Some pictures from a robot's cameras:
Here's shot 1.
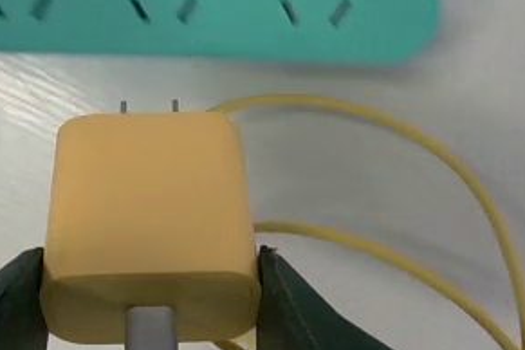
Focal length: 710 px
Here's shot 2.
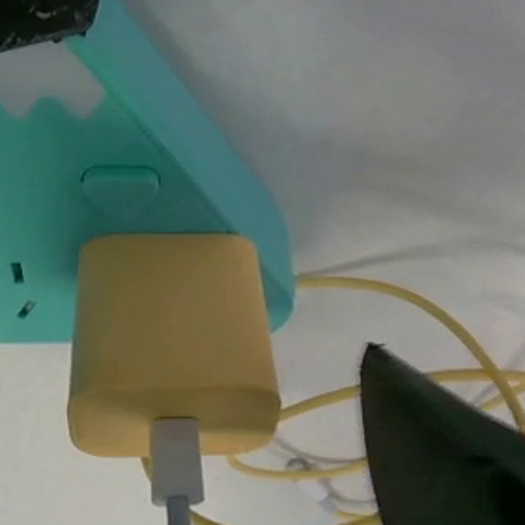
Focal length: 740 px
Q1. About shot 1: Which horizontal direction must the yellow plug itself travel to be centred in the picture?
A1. Right.

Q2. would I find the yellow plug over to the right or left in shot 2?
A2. Left.

